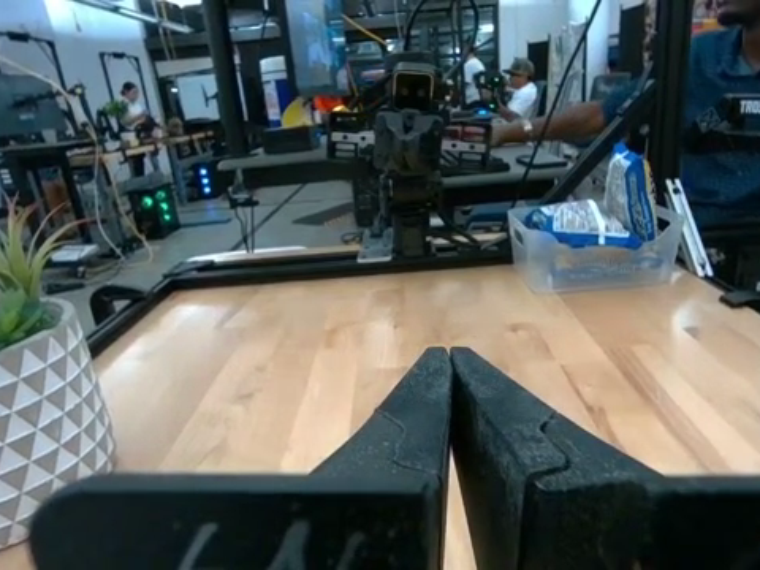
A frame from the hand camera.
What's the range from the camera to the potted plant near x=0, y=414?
approximately 11.6 in
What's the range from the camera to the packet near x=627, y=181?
approximately 24.3 in
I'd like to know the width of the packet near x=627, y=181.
approximately 2.1 in
